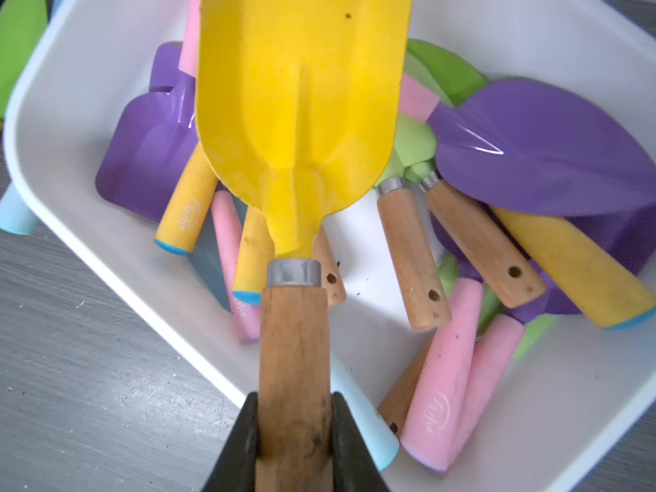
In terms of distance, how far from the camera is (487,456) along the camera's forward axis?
0.550ft

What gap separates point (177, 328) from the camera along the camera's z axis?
0.486ft

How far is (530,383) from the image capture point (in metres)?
0.182

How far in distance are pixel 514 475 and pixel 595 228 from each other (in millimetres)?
136

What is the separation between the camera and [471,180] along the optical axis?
16.9cm

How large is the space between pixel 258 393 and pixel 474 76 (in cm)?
19.6

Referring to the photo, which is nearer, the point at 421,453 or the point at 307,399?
the point at 307,399

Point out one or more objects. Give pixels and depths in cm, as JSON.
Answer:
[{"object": "yellow shovel", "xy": [297, 106], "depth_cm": 10.1}, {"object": "box", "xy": [59, 85], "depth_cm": 14.5}]

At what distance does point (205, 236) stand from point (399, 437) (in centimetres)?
17.3

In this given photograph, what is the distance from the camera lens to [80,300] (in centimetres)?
21.5

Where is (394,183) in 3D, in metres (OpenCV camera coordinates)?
(0.038, -0.034, 0.170)

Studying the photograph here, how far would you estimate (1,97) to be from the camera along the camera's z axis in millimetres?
199

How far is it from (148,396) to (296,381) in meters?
0.217

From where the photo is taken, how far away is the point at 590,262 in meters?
0.154

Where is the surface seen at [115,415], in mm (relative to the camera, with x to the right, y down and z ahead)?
(-183, 136, 216)

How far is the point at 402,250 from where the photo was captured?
0.161 metres

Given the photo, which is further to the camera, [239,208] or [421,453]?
[239,208]

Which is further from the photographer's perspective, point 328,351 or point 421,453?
point 421,453
